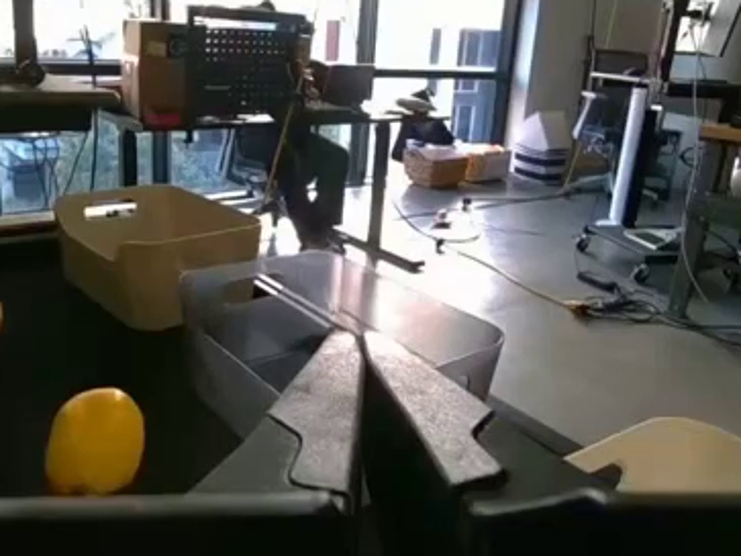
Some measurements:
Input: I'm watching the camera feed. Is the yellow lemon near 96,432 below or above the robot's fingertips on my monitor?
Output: The yellow lemon near 96,432 appears below the robot's fingertips in the picture.
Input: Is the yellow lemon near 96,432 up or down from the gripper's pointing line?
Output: The gripper should go down.
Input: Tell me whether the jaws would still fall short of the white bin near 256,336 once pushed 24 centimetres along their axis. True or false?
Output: True.
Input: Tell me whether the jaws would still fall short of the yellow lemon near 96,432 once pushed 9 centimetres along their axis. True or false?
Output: True.
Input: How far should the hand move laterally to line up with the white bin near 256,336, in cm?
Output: My estimate is 4.9 centimetres left.
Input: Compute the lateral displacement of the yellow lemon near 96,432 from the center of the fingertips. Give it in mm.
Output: 121 millimetres left or so.
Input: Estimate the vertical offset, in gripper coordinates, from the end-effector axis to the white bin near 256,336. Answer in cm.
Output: Move the gripper 18.9 centimetres down.
